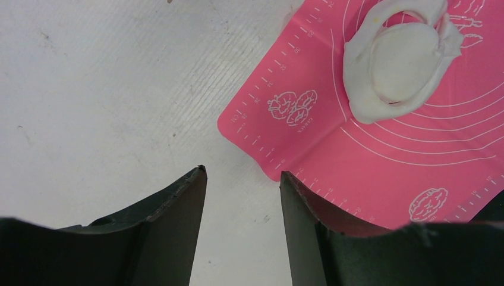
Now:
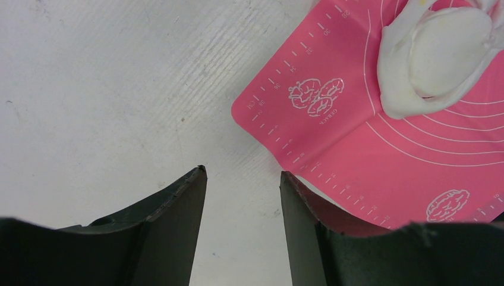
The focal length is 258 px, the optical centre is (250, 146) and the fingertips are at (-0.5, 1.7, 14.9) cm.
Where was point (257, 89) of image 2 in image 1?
[239, 104]
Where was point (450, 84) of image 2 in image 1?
[411, 89]
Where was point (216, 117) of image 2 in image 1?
[203, 131]
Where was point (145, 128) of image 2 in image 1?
[140, 144]
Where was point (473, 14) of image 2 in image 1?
[421, 28]
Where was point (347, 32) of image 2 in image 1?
[315, 49]
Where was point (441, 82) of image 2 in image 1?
[403, 88]
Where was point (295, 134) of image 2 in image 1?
[276, 143]
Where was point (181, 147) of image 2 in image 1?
[174, 160]
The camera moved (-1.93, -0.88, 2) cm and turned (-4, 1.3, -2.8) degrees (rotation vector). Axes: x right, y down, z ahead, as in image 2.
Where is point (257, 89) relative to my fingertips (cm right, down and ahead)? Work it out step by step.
Match in image 1: (239, 104)
Lens distortion: small
With the camera's turn undone = (239, 104) rotated by (4, -1.3, 2.8) degrees = (235, 85)
Parallax in x = 235 - 257 = -22 px
Pixels from centre = 235 - 250 = -15 px
Depth = (focal length * move right - pixels from centre * move ahead) / parallax = (258 * (-1.93) - (-15) * 2) / (-22) = (-497.94 - (-30)) / (-22) = -467.94 / (-22) = 21.3 cm
Right of the camera = (x - centre x) * depth / focal length = (257 - 250) * 21.3 / 258 = 0.6 cm
Down from the camera = (y - centre y) * depth / focal length = (89 - 146) * 21.3 / 258 = -4.7 cm
From the fingertips = (right, down, depth) - fingertips = (0.6, -4.7, 21.3) - (-0.5, 1.7, 14.9) = (1.1, -6.4, 6.4) cm
Between the fingers? no
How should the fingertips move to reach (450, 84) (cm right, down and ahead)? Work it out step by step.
Match in image 1: (411, 89)
Lens distortion: small
With the camera's turn undone = (411, 89) rotated by (4, -1.3, 2.8) degrees = (409, 79)
Parallax in x = 409 - 450 = -41 px
Pixels from centre = 409 - 250 = 159 px
Depth = (focal length * move right - pixels from centre * move ahead) / parallax = (258 * (-1.93) - 159 * 2) / (-41) = (-497.94 - 318) / (-41) = -815.94 / (-41) = 19.9 cm
Right of the camera ≈ 15.6 cm
Down from the camera ≈ -4.8 cm
From the fingertips = (right, down, depth) - fingertips = (15.6, -4.8, 19.9) - (-0.5, 1.7, 14.9) = (16.1, -6.5, 5.0) cm
Between the fingers? no
